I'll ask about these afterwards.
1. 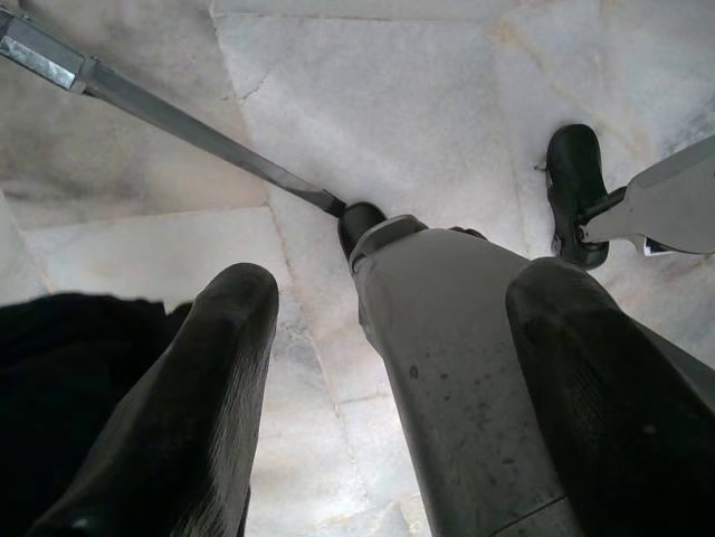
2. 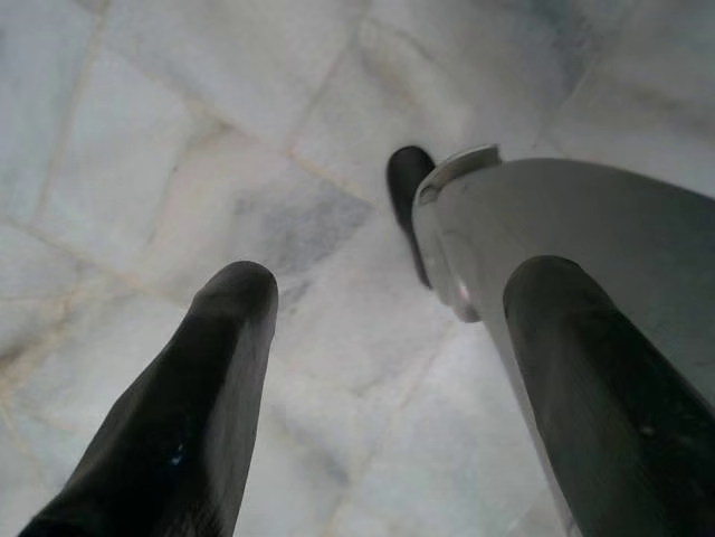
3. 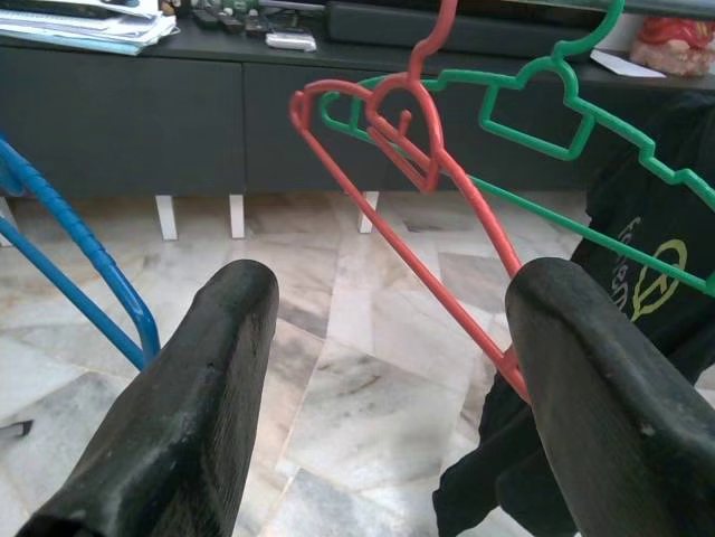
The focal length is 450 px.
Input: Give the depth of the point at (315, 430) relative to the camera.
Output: ~88 centimetres
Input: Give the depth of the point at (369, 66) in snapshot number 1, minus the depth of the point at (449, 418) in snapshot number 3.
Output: -40 centimetres
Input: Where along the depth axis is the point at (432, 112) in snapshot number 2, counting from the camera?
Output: ~57 centimetres
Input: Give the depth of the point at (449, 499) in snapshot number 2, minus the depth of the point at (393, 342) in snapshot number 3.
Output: -40 centimetres
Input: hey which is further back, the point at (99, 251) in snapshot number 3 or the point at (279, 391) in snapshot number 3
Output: the point at (279, 391) in snapshot number 3
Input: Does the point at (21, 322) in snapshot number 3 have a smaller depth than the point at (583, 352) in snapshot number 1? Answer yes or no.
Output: no
